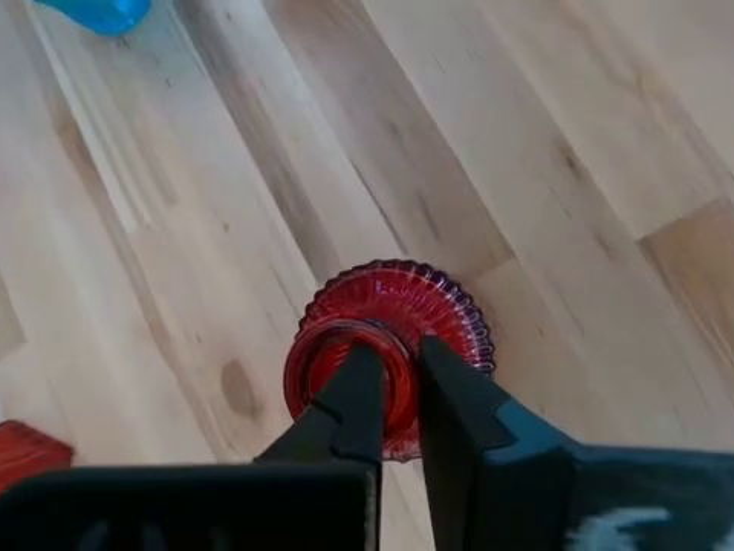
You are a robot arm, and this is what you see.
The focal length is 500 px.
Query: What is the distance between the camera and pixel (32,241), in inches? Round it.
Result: 12 in.
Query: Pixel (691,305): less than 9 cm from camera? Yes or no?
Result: No.
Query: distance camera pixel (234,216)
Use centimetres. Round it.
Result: 26 cm.
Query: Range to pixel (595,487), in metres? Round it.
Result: 0.04 m.
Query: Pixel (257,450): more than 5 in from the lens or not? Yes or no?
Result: Yes.
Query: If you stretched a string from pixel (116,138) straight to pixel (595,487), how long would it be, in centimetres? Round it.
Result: 31 cm.
